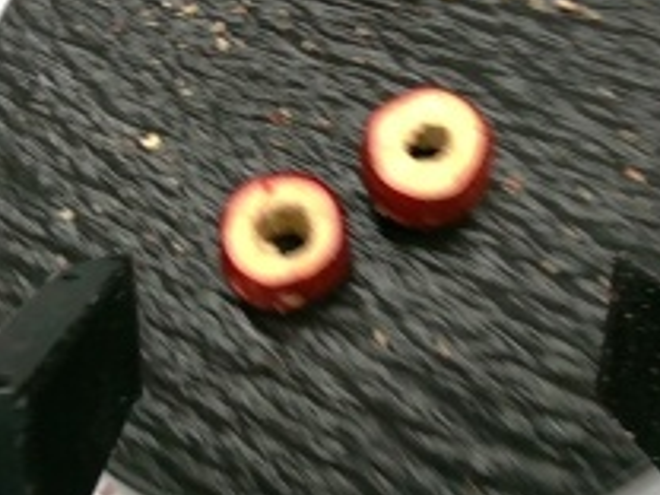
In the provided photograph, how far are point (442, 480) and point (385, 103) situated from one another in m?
0.094

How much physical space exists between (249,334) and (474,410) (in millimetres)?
53

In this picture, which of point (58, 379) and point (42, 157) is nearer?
point (58, 379)

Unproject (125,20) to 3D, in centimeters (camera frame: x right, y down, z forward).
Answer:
(-5.8, -6.5, 19.4)

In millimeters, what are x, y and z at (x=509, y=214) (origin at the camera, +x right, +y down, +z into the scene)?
(42, -8, 164)

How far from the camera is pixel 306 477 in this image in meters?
0.141

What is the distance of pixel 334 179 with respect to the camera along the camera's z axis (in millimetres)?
175

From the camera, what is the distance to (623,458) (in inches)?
5.20

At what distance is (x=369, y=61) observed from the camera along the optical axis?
0.605 ft

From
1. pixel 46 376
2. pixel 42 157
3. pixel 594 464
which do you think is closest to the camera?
pixel 46 376

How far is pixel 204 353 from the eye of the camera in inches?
6.21

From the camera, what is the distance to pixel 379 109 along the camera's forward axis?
0.179m

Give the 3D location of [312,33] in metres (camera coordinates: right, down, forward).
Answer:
(-0.005, -0.059, 0.190)

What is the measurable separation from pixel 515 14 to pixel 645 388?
121mm

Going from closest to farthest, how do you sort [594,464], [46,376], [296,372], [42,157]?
[46,376]
[594,464]
[296,372]
[42,157]

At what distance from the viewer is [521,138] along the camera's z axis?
171 millimetres

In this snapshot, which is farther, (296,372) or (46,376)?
(296,372)

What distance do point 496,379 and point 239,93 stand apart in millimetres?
99

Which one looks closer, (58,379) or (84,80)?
(58,379)

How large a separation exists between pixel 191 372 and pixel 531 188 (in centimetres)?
9.0

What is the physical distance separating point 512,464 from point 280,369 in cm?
5.2

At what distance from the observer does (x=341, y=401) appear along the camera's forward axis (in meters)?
0.150

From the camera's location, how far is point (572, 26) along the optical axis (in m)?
0.177
